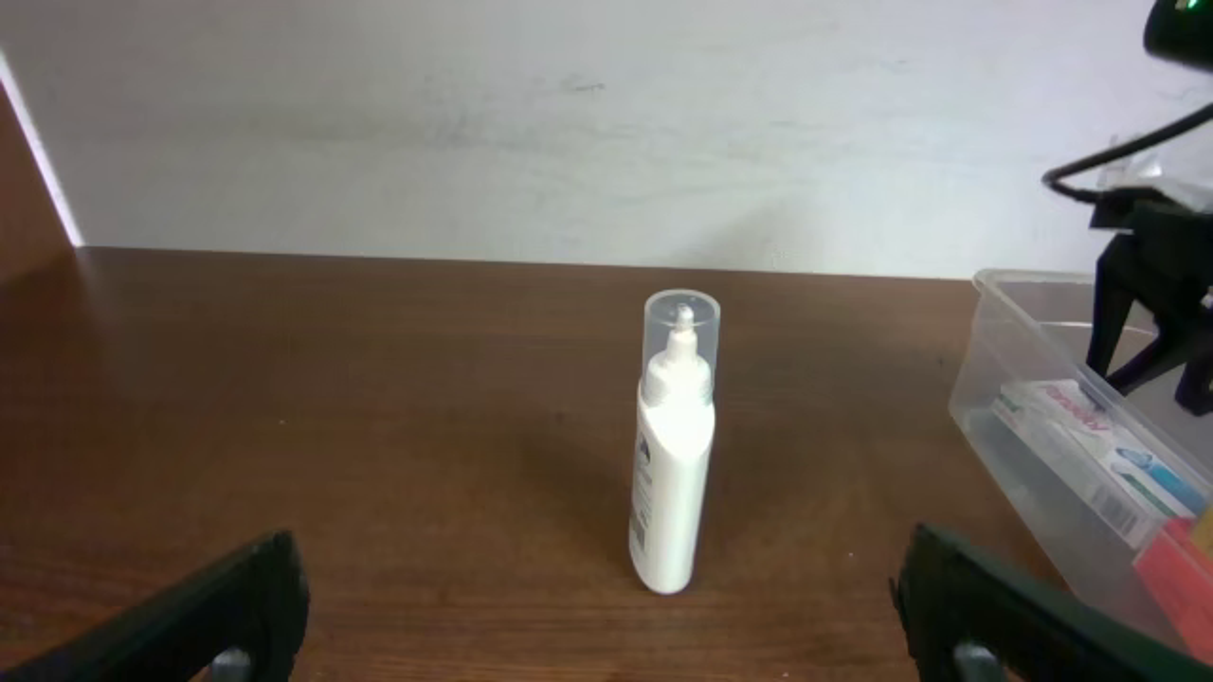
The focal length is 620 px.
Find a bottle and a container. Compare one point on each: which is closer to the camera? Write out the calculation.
Bottle: at (675, 413), depth ≈ 24.5 cm
Container: at (1068, 495), depth ≈ 30.1 cm
Comparison: 24.5 < 30.1
Answer: bottle
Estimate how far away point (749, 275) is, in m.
0.614
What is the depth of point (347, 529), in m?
0.317
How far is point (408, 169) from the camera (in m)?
0.579
